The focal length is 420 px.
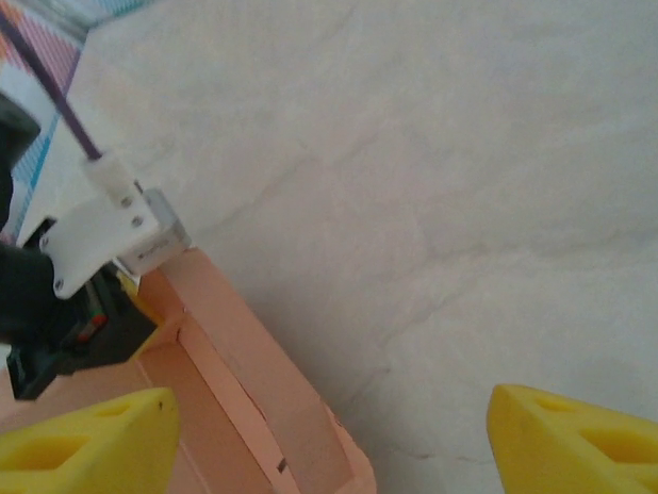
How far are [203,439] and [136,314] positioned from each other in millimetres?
105

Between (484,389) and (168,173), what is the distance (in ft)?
1.26

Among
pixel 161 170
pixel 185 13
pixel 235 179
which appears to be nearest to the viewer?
pixel 235 179

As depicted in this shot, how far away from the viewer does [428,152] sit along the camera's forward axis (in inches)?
11.85

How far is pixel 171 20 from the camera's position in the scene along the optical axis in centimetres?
55.7

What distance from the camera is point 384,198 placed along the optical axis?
1.016 ft

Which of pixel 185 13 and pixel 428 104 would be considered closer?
pixel 428 104

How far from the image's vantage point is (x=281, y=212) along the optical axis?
0.36 meters

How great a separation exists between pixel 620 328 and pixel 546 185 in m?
0.09

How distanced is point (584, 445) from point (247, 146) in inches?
15.09

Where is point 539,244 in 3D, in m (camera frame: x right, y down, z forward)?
(0.124, -0.002, 0.246)

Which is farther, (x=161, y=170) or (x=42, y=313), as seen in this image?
(x=161, y=170)

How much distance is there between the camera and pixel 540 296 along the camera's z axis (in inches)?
9.38

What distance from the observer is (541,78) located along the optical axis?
27.3cm

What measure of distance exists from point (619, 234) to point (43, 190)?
2.349 ft

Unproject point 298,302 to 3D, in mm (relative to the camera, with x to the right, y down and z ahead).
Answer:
(-24, 43, 324)

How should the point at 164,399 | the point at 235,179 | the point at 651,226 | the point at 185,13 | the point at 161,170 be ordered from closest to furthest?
the point at 164,399 → the point at 651,226 → the point at 235,179 → the point at 161,170 → the point at 185,13

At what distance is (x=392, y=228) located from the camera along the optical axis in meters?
0.30

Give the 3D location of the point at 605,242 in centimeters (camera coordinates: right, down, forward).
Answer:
(15.2, -0.3, 22.9)

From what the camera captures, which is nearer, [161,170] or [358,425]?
[358,425]

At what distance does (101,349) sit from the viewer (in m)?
0.25

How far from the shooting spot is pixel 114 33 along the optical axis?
25.30 inches

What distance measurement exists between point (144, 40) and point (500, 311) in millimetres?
592
